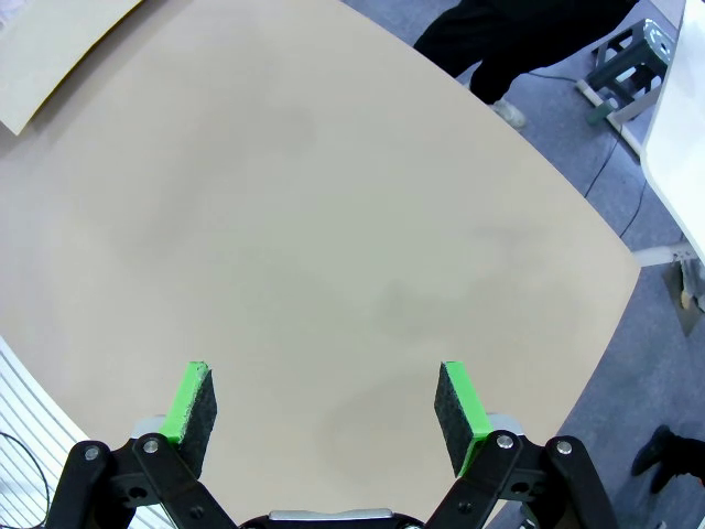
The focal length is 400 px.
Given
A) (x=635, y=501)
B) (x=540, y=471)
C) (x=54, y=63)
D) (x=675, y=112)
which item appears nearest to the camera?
(x=540, y=471)

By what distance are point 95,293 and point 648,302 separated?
1.98 metres

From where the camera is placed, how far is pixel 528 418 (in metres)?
0.42

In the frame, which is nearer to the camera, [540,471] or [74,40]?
[540,471]

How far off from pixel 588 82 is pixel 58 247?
2040 mm

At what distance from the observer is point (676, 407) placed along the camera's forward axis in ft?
4.80

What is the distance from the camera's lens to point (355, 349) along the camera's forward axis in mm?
399

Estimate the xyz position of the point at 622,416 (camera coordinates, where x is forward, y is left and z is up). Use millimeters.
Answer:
(1413, -1204, -640)

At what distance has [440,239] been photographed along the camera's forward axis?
0.42 metres

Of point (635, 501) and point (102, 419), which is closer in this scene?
point (102, 419)

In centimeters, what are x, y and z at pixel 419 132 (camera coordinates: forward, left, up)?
(43.1, -7.5, 15.9)

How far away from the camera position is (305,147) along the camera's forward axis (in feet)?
1.35

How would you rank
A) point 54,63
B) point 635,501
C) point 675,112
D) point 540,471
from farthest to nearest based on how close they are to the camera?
point 635,501, point 675,112, point 54,63, point 540,471

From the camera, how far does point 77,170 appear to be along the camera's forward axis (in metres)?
0.37

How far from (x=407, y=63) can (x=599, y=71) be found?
1.62 m

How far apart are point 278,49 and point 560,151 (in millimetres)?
1440

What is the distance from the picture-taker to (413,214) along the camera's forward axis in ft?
1.38

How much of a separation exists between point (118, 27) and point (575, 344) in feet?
2.36

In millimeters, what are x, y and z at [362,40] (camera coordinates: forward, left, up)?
(432, -12, 284)

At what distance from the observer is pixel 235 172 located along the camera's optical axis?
396 mm

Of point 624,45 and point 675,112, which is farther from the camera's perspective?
point 624,45

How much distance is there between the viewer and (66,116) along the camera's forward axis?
1.211 feet

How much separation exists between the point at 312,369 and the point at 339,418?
5.8cm
